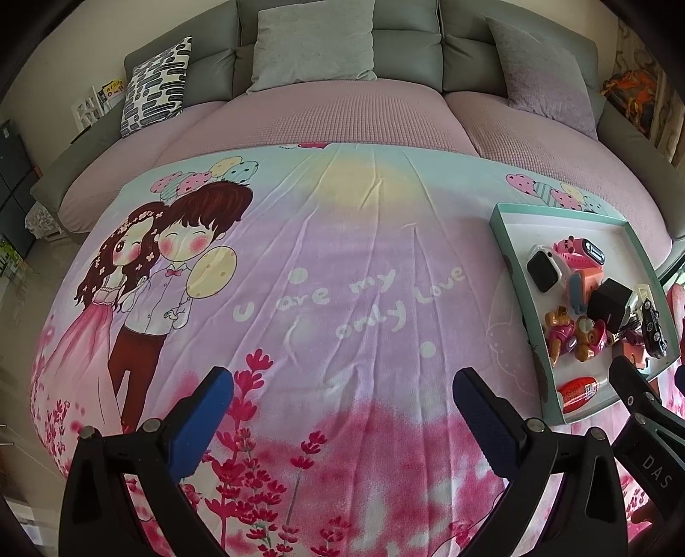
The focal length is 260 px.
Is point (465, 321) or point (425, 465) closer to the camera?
point (425, 465)

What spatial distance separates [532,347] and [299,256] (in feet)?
0.785

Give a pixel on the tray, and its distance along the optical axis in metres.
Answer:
(510, 240), 0.215 metres

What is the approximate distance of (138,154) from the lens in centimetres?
54.7

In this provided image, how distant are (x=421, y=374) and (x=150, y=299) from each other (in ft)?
0.969

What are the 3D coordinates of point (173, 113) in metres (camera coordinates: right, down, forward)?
(-0.654, -0.705, 0.681)

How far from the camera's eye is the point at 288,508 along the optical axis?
0.464 feet

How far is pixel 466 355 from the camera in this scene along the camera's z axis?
19.4 cm

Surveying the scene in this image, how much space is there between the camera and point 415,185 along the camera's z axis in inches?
11.83

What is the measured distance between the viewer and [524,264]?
230 millimetres

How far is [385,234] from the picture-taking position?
265mm

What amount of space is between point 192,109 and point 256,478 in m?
1.126

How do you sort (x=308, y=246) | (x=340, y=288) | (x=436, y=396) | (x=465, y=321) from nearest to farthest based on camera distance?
1. (x=436, y=396)
2. (x=465, y=321)
3. (x=340, y=288)
4. (x=308, y=246)

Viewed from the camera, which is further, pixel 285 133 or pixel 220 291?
pixel 285 133

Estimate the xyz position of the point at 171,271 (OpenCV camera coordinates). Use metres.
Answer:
(-0.204, -0.029, 0.269)

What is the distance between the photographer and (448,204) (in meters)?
0.281

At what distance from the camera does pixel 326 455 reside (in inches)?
6.49

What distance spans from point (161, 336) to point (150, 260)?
0.123 metres
